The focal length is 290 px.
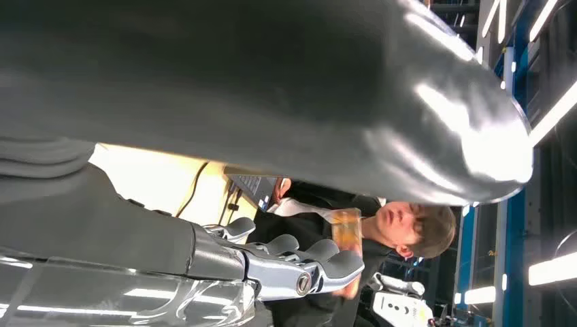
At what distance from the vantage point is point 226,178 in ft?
2.162

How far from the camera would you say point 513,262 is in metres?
3.716

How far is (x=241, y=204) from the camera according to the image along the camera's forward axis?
735 millimetres

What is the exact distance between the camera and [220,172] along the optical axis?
637mm

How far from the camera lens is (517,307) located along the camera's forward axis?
3487 mm

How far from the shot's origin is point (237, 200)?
0.703m

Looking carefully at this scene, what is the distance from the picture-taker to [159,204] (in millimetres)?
510
